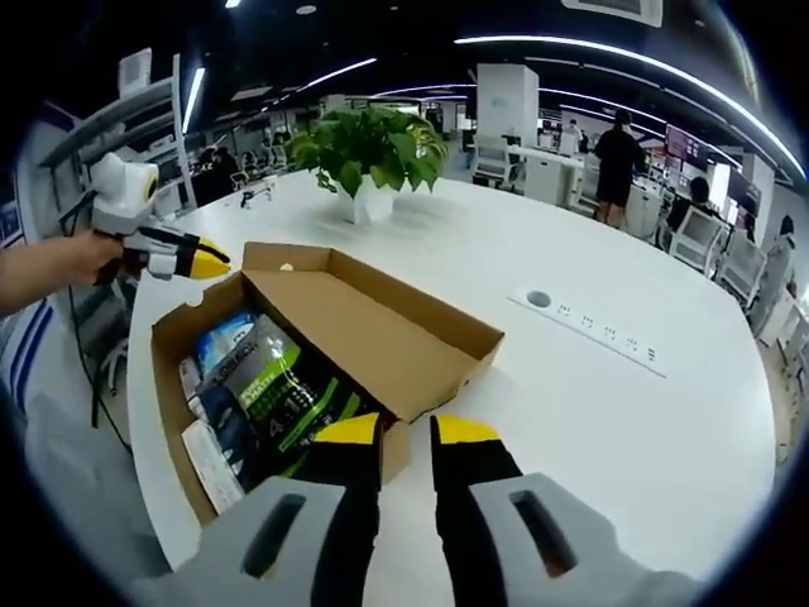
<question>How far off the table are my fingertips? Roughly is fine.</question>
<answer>The drop is 5 inches.</answer>
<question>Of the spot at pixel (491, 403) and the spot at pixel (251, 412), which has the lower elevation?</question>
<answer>The spot at pixel (491, 403) is lower.</answer>
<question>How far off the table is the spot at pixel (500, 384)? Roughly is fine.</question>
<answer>Its height is 0 inches.</answer>
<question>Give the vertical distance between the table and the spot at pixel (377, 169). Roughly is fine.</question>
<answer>Its height is 6 inches.</answer>
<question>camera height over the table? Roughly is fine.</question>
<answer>It's 9 inches up.</answer>
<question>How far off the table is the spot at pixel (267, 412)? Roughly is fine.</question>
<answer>It's 3 inches up.</answer>
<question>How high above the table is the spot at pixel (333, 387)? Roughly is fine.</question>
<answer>It's 3 inches up.</answer>
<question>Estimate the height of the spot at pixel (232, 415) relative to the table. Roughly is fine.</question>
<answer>Its height is 2 inches.</answer>
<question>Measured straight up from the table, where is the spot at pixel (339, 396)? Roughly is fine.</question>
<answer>Its height is 3 inches.</answer>
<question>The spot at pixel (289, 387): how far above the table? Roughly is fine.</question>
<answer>Its height is 3 inches.</answer>
